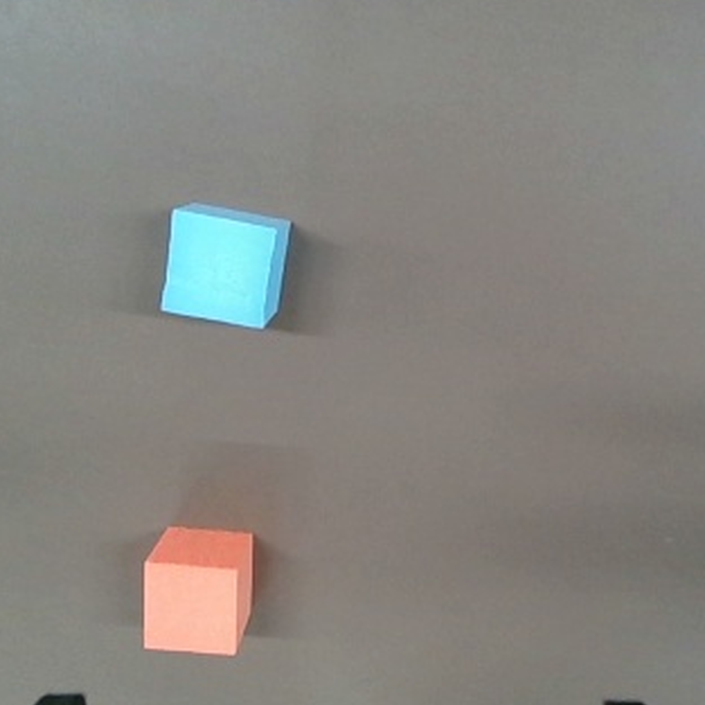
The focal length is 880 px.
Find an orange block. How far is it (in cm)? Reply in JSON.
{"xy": [201, 593], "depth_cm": 56.3}
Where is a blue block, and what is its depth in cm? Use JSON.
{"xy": [224, 264], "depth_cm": 50.5}
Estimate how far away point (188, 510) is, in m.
0.608
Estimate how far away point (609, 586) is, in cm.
62.7
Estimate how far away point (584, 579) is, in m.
0.625
